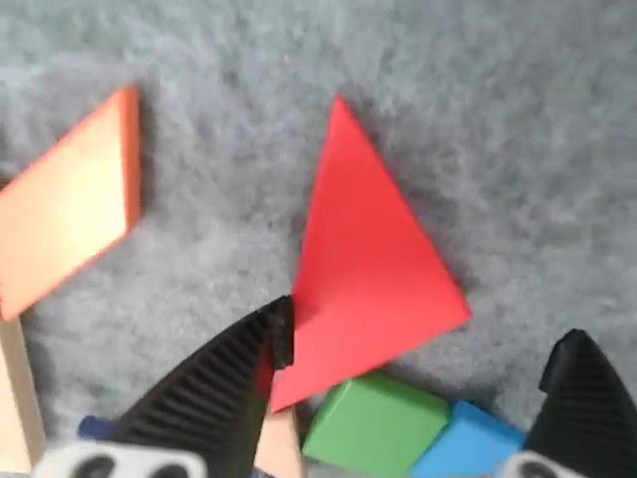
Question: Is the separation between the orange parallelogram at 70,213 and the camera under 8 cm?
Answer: No

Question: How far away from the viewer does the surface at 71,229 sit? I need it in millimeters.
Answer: 113 mm

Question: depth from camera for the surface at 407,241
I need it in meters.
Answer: 0.114 m

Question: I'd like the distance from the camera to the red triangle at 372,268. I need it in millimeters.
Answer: 118 mm

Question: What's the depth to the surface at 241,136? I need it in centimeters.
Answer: 11.1 cm

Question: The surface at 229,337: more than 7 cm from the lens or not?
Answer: Yes

